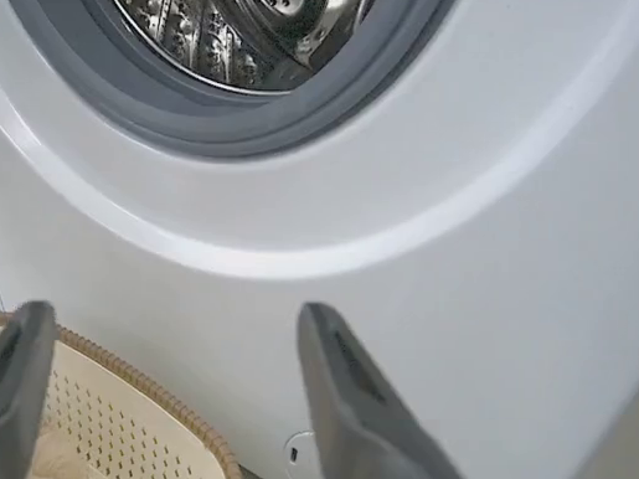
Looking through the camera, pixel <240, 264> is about forty-two centimetres away.
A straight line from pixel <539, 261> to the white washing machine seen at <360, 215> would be ten centimetres long.
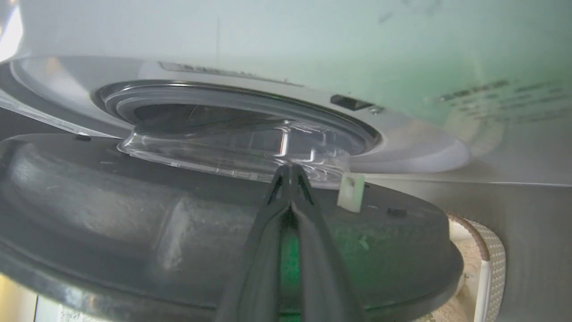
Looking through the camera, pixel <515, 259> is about thirty-seven centimetres away.
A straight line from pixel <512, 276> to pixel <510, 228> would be nine centimetres long.
